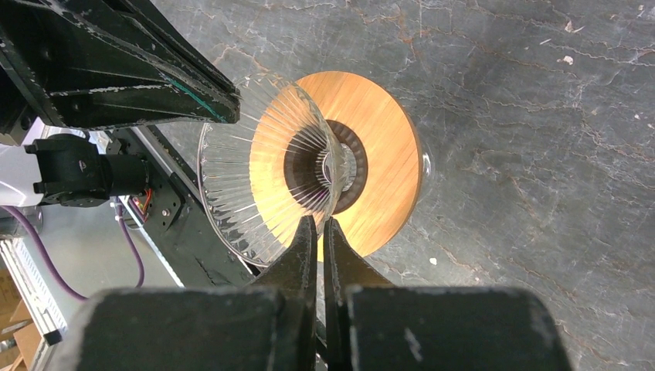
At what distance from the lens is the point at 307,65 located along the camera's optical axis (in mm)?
377

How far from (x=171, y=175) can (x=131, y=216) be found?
12.8 cm

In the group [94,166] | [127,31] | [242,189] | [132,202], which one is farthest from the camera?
[132,202]

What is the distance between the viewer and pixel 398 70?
1.076ft

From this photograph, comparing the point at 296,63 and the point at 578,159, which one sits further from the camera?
the point at 296,63

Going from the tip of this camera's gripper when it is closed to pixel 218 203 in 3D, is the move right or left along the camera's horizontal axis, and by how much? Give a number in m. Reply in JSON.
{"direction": "left", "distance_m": 0.065}

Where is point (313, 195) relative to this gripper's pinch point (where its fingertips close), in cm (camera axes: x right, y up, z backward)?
(-0.6, 1.1, -7.6)

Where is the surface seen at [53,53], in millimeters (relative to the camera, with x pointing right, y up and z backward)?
(-116, 56, -140)

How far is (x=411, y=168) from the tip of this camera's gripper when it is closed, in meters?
0.066

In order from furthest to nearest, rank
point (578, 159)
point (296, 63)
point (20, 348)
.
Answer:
point (20, 348) > point (296, 63) > point (578, 159)

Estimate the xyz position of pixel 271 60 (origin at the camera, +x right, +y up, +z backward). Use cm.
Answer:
(-6.6, 15.1, -40.0)

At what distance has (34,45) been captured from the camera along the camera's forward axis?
13.1cm

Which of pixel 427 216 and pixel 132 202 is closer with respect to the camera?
pixel 427 216

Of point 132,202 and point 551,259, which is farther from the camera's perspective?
point 132,202

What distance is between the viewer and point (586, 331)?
0.268m

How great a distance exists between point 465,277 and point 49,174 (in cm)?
47.2

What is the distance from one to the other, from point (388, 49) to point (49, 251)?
79.9cm

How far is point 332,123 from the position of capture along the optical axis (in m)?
0.205

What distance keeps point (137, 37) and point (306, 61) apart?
259 mm

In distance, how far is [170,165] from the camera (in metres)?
0.498

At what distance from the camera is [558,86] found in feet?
0.876

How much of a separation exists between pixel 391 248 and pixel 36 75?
300 mm

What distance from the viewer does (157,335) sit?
3.1 centimetres

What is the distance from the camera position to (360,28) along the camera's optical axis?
344mm

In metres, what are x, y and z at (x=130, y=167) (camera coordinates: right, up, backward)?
(-0.286, 0.028, -0.483)

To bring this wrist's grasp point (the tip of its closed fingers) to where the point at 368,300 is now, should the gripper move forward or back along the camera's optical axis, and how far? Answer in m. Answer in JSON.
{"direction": "back", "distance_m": 0.116}

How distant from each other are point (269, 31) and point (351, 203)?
11.48 inches
